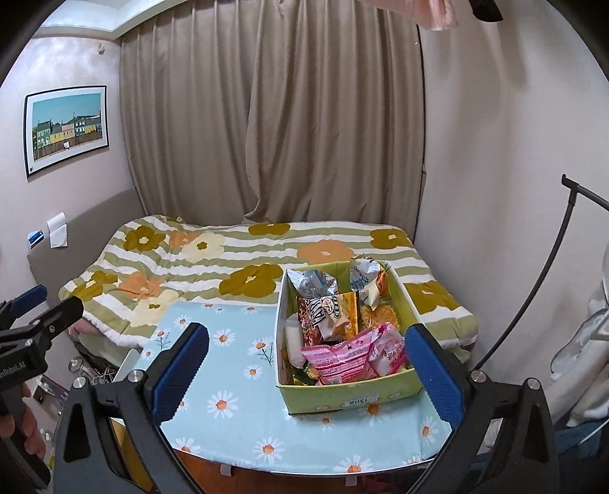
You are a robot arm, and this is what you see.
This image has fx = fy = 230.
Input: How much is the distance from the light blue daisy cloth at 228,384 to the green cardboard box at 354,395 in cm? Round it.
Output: 26 cm
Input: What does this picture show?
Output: A bedroom with a table in front of a bed, an open container of packaged snacks on the table, and gripper jaws reaching in from the bottom of the view.
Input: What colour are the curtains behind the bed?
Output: The curtains are greyish brown.
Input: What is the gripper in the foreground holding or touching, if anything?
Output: It seems to be gripping the snack box.
